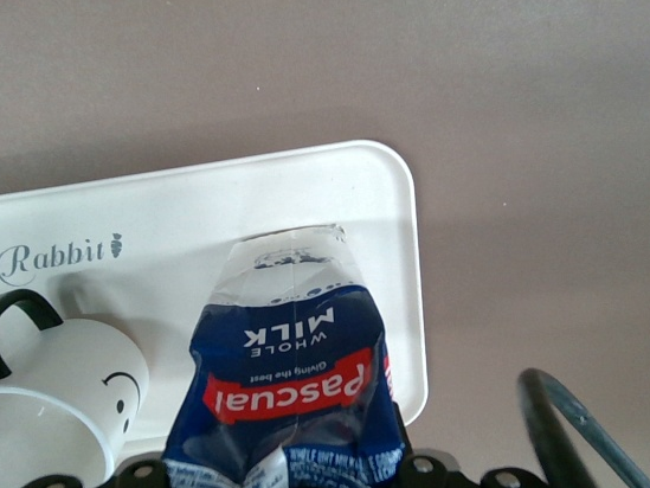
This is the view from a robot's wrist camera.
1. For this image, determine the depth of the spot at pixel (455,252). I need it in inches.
About 12.3 inches
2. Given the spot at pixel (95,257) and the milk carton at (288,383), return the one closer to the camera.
The milk carton at (288,383)
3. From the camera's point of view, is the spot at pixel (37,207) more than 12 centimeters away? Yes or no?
Yes
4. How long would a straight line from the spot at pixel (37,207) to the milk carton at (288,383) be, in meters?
About 0.235 meters
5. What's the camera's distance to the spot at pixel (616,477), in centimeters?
About 38.3 centimeters
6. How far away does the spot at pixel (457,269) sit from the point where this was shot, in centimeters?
About 31.6 centimeters
